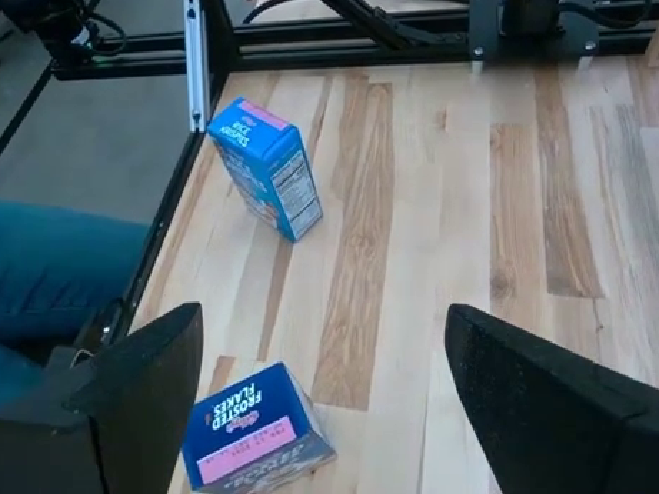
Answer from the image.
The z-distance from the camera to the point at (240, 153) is 36.4 cm.
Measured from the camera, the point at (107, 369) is 6.8 cm away.
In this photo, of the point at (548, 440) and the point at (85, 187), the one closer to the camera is the point at (548, 440).
